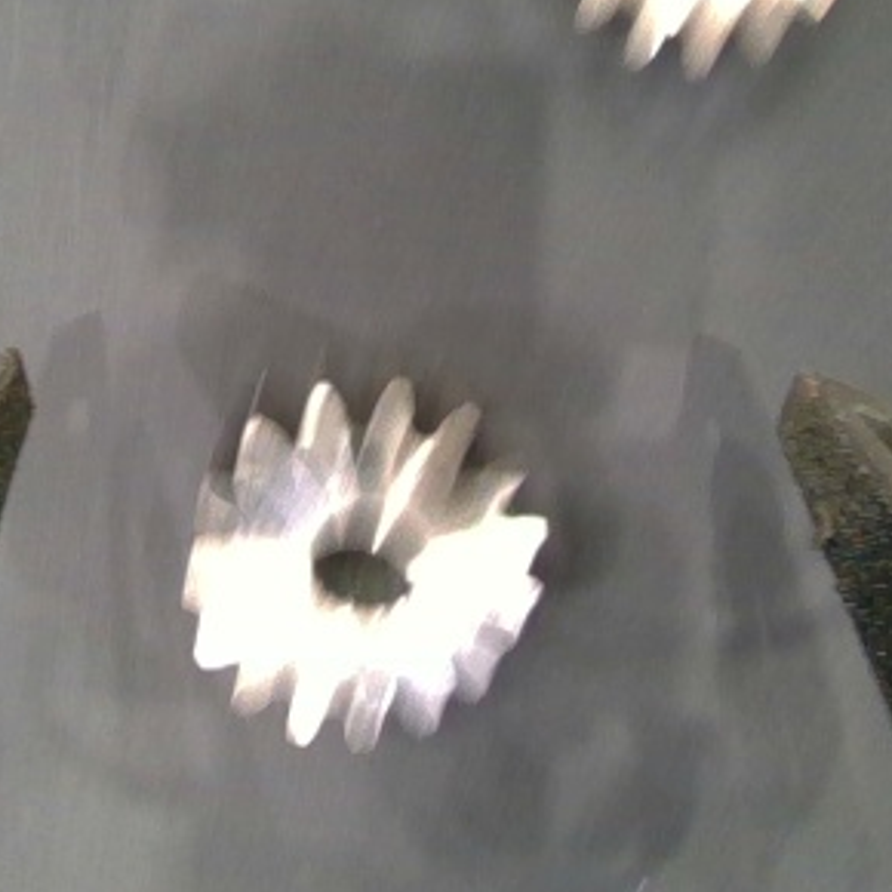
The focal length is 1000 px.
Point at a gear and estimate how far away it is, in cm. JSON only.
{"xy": [367, 499], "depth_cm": 16.5}
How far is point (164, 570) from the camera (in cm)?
17.6
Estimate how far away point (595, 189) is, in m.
0.154
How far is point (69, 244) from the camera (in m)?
0.160
